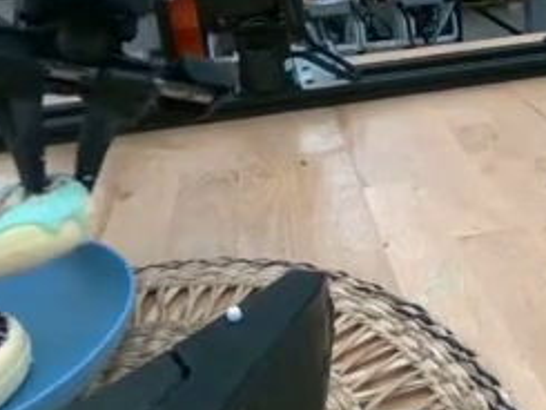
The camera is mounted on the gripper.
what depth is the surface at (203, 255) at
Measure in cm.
49.4 centimetres
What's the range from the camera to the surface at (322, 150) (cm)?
63.3 centimetres
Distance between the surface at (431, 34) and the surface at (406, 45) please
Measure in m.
0.110 metres
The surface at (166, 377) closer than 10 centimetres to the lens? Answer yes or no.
Yes
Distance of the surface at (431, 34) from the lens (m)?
2.327 metres
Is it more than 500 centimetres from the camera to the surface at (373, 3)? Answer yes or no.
No
